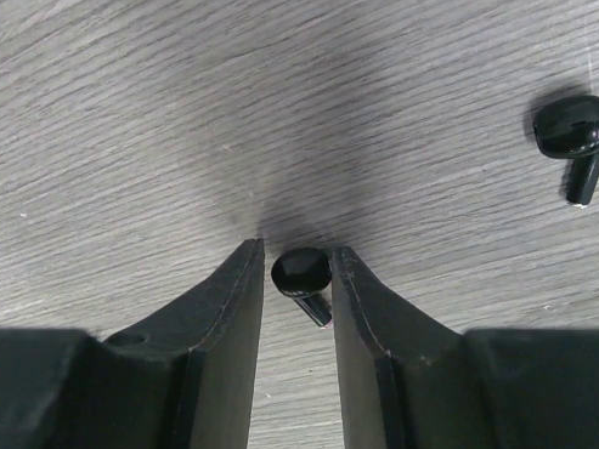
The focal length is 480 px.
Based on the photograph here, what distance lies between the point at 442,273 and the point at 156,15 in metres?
0.112

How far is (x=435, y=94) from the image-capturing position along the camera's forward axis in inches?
4.83

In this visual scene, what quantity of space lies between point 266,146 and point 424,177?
0.151ft

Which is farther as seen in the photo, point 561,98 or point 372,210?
point 372,210

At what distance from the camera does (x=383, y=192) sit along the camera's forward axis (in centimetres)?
13.9

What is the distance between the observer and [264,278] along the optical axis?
0.156 metres

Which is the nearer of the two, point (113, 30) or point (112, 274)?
point (113, 30)

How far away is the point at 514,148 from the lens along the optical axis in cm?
12.6

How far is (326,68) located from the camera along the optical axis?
0.124m

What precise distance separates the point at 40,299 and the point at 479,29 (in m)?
0.177

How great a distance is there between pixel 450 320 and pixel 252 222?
0.236 feet

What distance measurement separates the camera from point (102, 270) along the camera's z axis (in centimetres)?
17.1

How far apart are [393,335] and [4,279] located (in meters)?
0.165

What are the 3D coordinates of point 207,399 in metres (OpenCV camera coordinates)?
(-0.014, 0.026, 0.072)

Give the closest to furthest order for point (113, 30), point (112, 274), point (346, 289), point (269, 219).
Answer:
point (346, 289) < point (113, 30) < point (269, 219) < point (112, 274)

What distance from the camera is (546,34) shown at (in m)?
0.111

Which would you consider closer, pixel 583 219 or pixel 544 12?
pixel 544 12

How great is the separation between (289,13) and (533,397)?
111 mm

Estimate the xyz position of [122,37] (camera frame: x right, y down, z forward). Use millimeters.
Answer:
(-49, -52, 130)

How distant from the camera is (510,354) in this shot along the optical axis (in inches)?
1.30

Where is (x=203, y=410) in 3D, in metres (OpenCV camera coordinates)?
(-0.014, 0.027, 0.070)

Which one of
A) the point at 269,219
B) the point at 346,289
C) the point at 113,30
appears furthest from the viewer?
the point at 269,219

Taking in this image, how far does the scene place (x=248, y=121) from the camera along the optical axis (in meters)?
0.135
